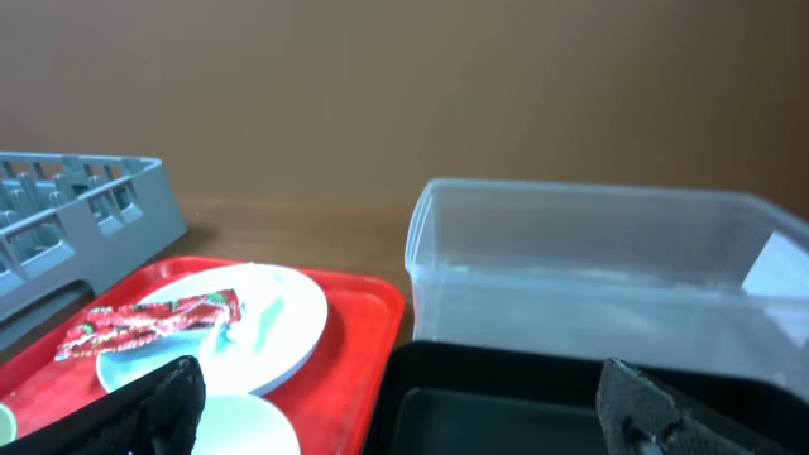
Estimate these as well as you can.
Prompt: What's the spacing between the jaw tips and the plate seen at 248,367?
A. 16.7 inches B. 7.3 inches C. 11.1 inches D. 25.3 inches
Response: C.

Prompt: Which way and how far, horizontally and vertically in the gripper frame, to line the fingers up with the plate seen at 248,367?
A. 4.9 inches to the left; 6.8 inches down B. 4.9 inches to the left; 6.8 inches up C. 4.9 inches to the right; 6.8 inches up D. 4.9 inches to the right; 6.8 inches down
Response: A.

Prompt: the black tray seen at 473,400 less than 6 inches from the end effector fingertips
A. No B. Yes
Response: A.

